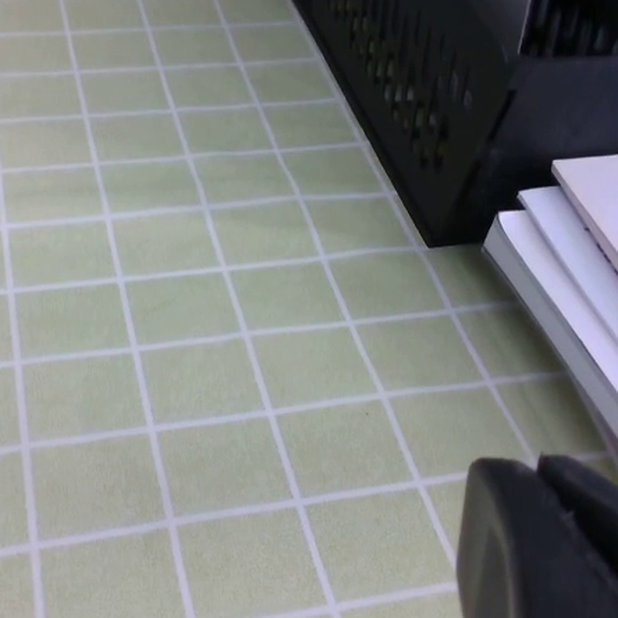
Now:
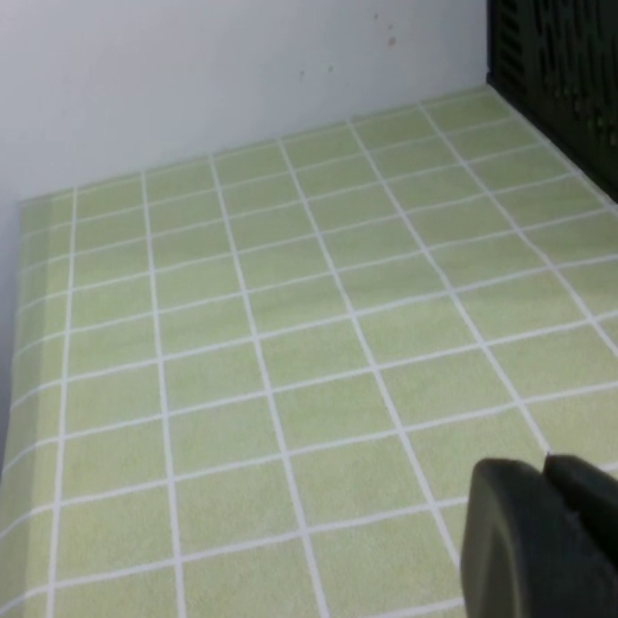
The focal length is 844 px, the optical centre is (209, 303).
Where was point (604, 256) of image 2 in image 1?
[347, 194]
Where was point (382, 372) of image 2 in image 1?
[126, 285]
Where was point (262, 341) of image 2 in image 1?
[11, 232]
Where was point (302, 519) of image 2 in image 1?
[26, 433]
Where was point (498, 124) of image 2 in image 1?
[281, 27]
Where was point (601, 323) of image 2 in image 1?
[331, 263]
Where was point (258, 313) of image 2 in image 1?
[10, 199]
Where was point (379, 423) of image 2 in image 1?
[115, 338]
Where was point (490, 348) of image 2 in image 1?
[230, 273]
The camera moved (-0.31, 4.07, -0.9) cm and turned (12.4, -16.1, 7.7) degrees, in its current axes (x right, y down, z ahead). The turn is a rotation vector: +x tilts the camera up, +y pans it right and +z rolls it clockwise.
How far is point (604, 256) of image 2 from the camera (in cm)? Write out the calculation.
Match in image 1: (347, 194)
Lens distortion: small
Corrected for the turn = (347, 194) rotated by (-12.4, 16.1, -7.7) degrees = (602, 341)
Parallax in y = 341 − 256 = 85 px
Pixels from centre = 341 − 303 = 38 px
Depth = (focal length × move down − pixels from centre × move ahead) / parallax = (844 × 4.07 − 38 × (-0.9)) / 85 = (3435.08 − (-34.2)) / 85 = 3469.28 / 85 = 40.8 cm
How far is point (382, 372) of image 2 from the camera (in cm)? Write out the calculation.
Match in image 1: (126, 285)
Lens distortion: small
Corrected for the turn = (126, 285) rotated by (-12.4, 16.1, -7.7) degrees = (377, 467)
Parallax in y = 467 − 372 = 95 px
Pixels from centre = 467 − 303 = 164 px
Depth = (focal length × move down − pixels from centre × move ahead) / parallax = (844 × 4.07 − 164 × (-0.9)) / 95 = (3435.08 − (-147.6)) / 95 = 3582.68 / 95 = 37.7 cm
